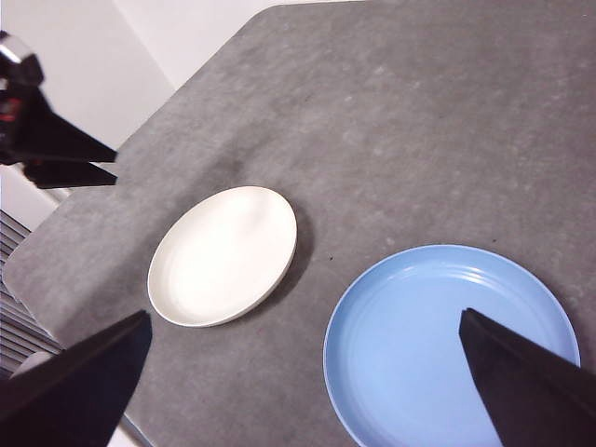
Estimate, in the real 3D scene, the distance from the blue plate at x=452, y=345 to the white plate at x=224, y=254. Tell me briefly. From the blue plate at x=452, y=345 to the white plate at x=224, y=254 it is 289 millimeters.
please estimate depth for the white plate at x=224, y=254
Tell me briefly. The range from the camera to the white plate at x=224, y=254 is 529 millimeters.
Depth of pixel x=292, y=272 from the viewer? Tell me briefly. From where the picture was taken, pixel x=292, y=272 is about 478 millimeters away.
